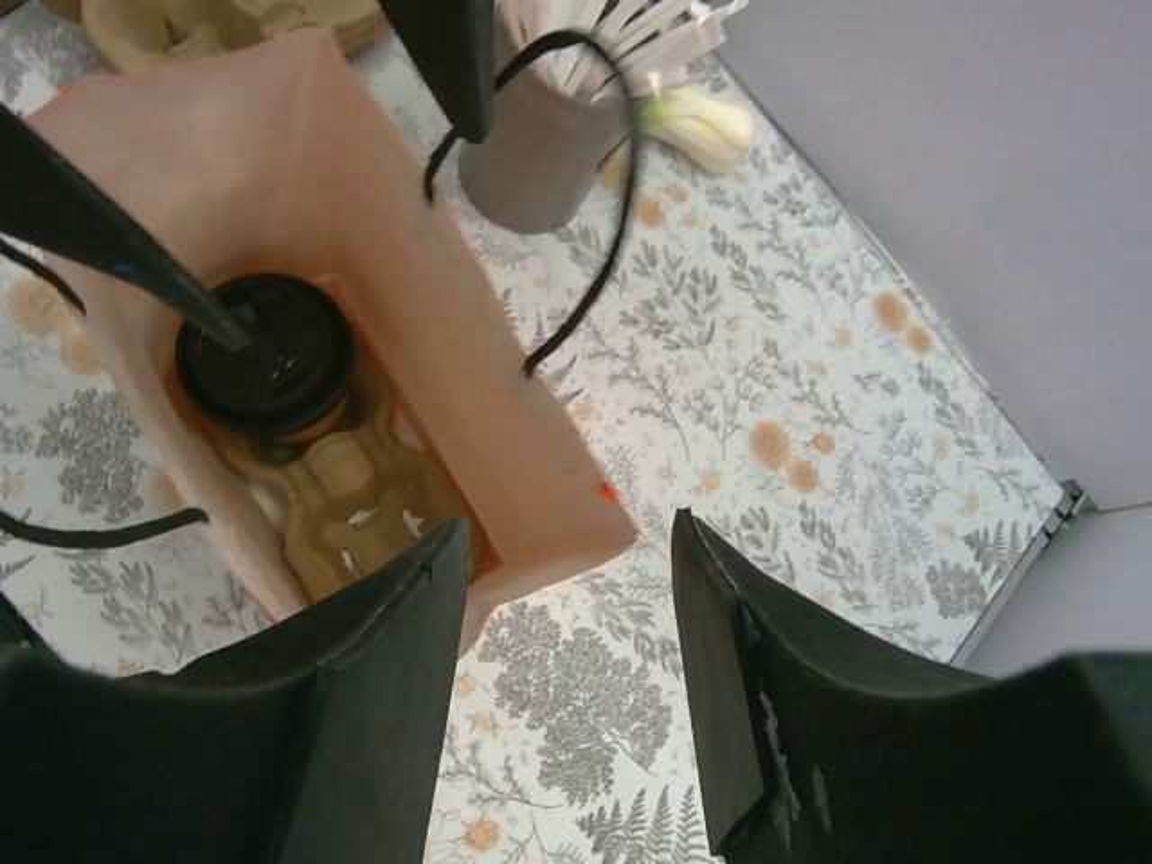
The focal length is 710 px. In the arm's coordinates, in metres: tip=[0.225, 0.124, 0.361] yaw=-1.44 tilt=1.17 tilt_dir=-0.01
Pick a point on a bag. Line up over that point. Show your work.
Bag: at (254, 157)
Spot straight below the gripper: (407, 603)
Offset right in the picture: about -0.096 m
Offset up in the picture: about 0.170 m
Picture right, in the arm's axes = (cos(yaw), sin(yaw)) = (cos(-1.44), sin(-1.44)) = (0.130, -0.991)
Picture up, in the arm's axes = (-sin(yaw), cos(yaw)) = (0.991, 0.130)
Move = offset right * picture right + offset up * picture up = -0.096 * (0.130, -0.991) + 0.170 * (0.991, 0.130) = (0.156, 0.117) m
Target = tip + move = (0.225, 0.124) + (0.156, 0.117) = (0.381, 0.241) m
Distance to move = sqrt(0.156^2 + 0.117^2) = 0.195 m
Lined up before moving (within 0.02 m)? 0.195 >= 0.02, so no
